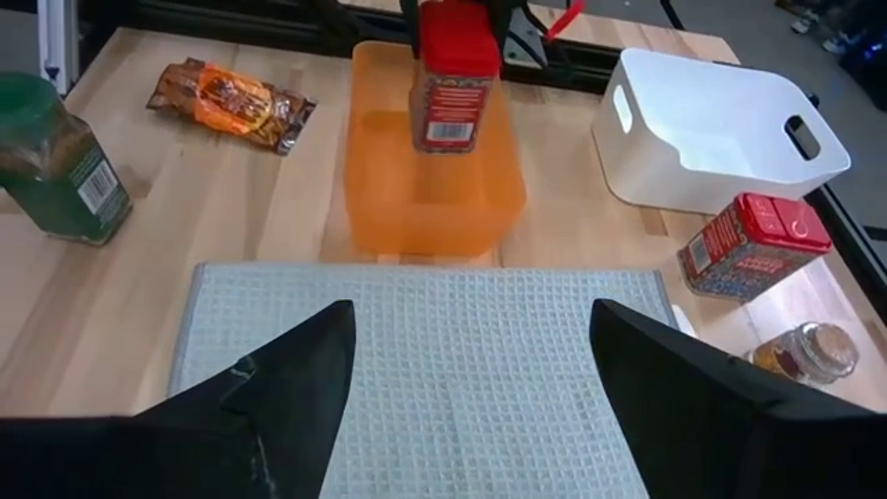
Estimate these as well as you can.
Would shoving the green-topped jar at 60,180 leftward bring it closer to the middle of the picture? No.
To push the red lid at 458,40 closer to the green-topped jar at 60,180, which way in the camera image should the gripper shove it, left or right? Left.
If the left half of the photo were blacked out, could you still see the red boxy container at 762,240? Yes.
